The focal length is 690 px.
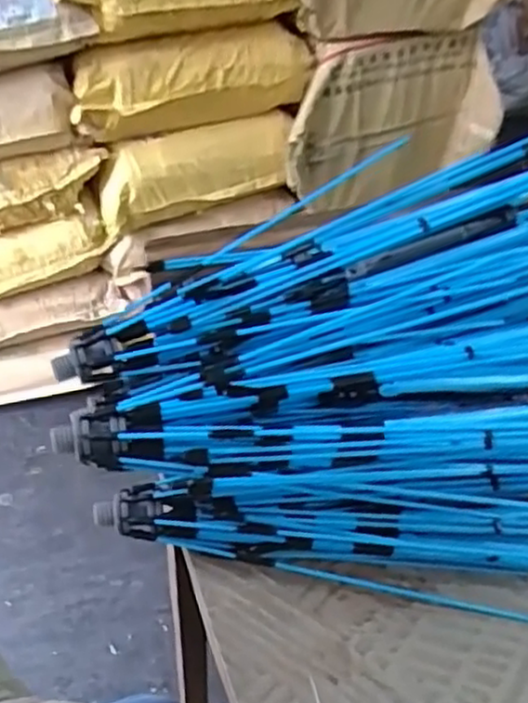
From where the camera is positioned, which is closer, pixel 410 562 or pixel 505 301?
pixel 410 562

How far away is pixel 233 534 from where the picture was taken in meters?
0.358

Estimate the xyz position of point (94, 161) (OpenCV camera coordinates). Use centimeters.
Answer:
(-31.3, -33.1, 131.9)

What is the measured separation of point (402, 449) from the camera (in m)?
0.368

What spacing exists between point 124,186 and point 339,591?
1.105 meters

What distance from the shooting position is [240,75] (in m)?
1.332

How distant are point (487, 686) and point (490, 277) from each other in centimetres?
21.6

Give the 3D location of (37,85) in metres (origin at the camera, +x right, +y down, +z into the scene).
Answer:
(-0.381, -0.425, 1.219)

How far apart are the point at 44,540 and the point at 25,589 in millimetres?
110

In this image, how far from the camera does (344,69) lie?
136.1 cm

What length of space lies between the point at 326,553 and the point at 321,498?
0.034 m

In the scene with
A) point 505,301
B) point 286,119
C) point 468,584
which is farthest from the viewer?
point 286,119

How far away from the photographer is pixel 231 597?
352 mm

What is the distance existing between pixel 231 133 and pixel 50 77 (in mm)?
335

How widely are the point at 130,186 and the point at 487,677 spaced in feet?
3.799

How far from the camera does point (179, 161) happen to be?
136.8 cm

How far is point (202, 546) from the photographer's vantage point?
362 millimetres

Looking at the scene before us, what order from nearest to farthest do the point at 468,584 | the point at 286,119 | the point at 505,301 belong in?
the point at 468,584 < the point at 505,301 < the point at 286,119

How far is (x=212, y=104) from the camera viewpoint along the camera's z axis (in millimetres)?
1354

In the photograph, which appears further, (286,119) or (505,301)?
(286,119)

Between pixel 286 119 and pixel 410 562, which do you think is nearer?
pixel 410 562

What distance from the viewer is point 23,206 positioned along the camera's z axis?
132.3 centimetres

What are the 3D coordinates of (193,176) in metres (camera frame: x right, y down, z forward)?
(-0.140, -0.311, 1.389)
